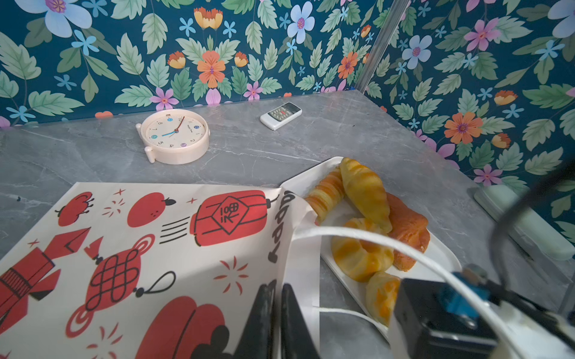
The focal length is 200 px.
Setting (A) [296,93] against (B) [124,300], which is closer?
(B) [124,300]

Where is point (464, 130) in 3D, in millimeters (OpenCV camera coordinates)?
(552, -142, 587)

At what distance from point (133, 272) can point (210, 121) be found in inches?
15.01

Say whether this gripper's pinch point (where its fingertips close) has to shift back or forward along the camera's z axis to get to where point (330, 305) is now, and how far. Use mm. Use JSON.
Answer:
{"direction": "forward", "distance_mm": 194}

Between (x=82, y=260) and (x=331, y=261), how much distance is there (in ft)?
1.040

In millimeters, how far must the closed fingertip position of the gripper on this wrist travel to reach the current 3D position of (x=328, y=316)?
235

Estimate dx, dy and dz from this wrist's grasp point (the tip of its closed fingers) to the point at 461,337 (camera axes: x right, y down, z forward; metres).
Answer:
(0.095, 0.023, 0.007)

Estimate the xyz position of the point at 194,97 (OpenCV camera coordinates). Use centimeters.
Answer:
(-21.7, -21.1, 53.3)

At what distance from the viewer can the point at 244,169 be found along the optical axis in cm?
41.7

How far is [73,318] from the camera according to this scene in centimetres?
17.7

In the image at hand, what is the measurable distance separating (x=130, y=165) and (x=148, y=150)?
0.161 feet

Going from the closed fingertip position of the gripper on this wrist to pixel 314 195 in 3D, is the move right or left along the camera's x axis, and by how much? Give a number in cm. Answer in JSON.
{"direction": "right", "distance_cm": 7.0}

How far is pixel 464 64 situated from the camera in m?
0.553

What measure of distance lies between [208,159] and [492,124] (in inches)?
29.00

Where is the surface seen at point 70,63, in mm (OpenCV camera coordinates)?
(-389, -211, 380)

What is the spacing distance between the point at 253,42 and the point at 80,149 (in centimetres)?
43.6

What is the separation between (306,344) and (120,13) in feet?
1.792

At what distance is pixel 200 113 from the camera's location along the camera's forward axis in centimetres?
50.3

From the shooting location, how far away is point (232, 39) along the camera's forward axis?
48.8cm

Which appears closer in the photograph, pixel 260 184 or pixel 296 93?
pixel 260 184

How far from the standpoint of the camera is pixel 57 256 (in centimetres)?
21.8

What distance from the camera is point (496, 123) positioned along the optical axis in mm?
530

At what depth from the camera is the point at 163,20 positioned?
405 mm

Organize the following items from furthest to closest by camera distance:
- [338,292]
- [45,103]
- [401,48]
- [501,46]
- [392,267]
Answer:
[401,48] > [501,46] > [45,103] > [392,267] > [338,292]

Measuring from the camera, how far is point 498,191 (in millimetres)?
464

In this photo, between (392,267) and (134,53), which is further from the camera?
(134,53)

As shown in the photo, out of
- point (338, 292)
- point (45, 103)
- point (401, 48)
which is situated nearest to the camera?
point (338, 292)
